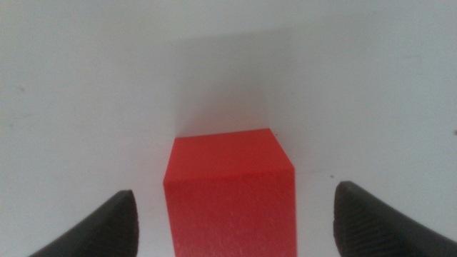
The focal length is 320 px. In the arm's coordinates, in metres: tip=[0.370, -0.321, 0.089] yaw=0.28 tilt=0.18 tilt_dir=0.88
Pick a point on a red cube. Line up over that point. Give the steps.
Red cube: at (229, 180)
Spot straight below the gripper: (237, 208)
Gap right in the picture: about -0.003 m
Gap up in the picture: about 0.012 m
Picture right, in the arm's axes = (cos(yaw), sin(yaw)) = (cos(0.28), sin(0.28)) = (0.961, 0.276)
Picture up, in the arm's axes = (-sin(yaw), cos(yaw)) = (-0.276, 0.961)
Move = gap right * picture right + gap up * picture up = -0.003 * (0.961, 0.276) + 0.012 * (-0.276, 0.961) = (-0.006, 0.011) m
New position = tip + move = (0.370, -0.321) + (-0.006, 0.011) = (0.364, -0.310) m
Length of the move = sqrt((-0.006)^2 + 0.011^2) = 0.013 m
Lined up already (within 0.02 m)? 0.013 < 0.02, so yes
